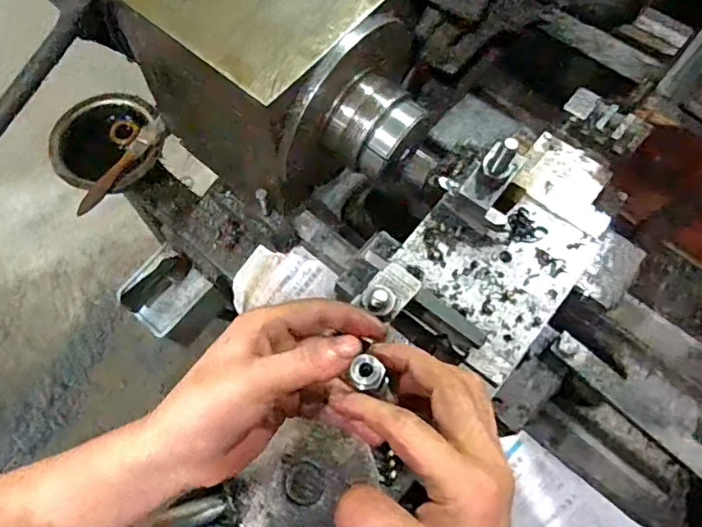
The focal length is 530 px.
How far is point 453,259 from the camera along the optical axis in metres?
0.40

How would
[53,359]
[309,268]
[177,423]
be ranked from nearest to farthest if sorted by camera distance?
1. [177,423]
2. [309,268]
3. [53,359]

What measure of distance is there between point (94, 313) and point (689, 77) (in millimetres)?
1363

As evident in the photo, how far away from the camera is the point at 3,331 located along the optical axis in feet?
4.09

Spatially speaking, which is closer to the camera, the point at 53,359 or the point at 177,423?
the point at 177,423

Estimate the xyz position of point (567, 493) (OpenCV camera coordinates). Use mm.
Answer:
(188, 202, 507)

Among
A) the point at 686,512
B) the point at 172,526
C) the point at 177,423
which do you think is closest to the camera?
the point at 177,423

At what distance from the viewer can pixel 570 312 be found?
50.8 cm

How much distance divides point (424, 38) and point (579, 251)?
343mm

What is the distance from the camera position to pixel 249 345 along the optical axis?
0.907 feet

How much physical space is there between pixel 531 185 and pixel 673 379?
0.20 metres

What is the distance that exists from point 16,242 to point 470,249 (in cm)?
138.0

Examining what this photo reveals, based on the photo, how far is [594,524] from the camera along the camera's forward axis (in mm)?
501

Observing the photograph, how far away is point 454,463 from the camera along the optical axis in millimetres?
243

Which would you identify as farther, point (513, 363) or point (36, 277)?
point (36, 277)

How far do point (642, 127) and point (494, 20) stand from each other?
0.23 meters

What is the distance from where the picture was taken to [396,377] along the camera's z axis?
29.4 centimetres

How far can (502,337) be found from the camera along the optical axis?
384 mm

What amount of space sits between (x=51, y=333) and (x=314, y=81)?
1.19 m

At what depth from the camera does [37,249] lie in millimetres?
1361

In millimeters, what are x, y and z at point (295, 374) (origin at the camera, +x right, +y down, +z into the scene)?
(-28, 55, 263)

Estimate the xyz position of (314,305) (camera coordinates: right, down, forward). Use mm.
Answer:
(-22, 24, 301)

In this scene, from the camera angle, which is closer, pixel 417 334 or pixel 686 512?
pixel 417 334
